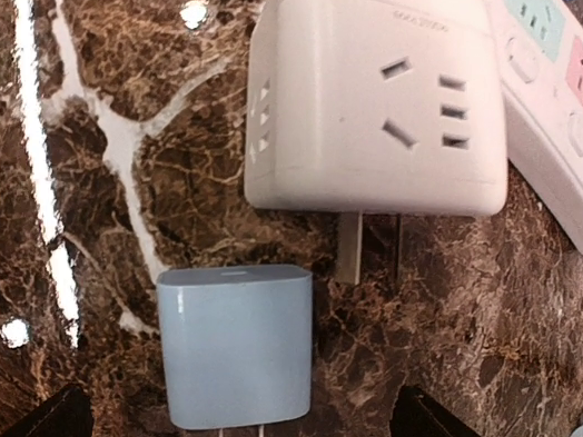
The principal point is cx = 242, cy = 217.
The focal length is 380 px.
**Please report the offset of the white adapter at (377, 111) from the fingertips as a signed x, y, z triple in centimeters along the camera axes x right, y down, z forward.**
(2.5, -7.1, -2.8)

